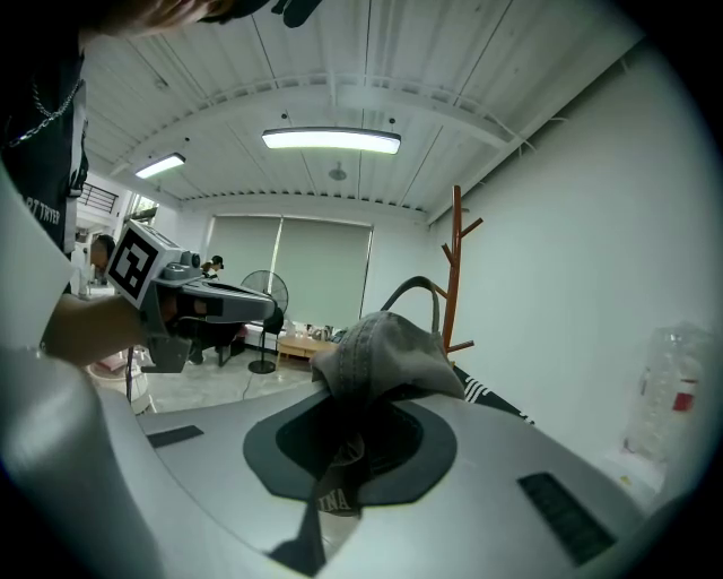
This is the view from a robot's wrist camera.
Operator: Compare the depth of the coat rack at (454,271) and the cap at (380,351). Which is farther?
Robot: The coat rack
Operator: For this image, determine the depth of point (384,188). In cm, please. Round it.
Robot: 235 centimeters
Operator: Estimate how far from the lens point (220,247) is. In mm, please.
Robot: 3018 millimeters
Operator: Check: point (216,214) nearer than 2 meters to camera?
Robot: No
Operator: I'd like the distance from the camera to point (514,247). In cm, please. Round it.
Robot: 115 centimeters
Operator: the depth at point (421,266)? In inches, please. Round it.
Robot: 117 inches
